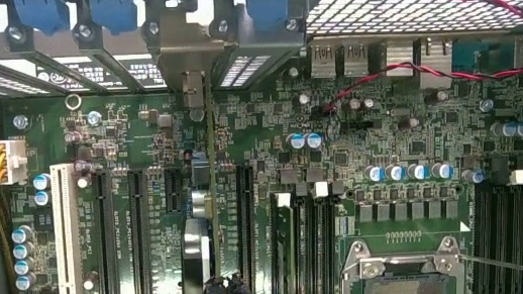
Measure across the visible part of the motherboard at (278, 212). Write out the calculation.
Real size ≈ 27.5 cm
Opposite edges: (12, 203), (475, 219)
Size in the image = √((475 - 12)² + (219 - 203)²) = 463 px
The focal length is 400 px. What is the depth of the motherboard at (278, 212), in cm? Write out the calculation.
Depth = focal length · real size / size in the image = 400 · 27.5 / 463 = 23.8 cm
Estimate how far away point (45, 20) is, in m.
0.11
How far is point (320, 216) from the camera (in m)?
0.23
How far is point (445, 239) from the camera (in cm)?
23.8
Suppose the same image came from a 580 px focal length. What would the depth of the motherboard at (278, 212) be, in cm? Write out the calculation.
Depth = focal length · real size / size in the image = 580 · 27.5 / 463 = 34.4 cm
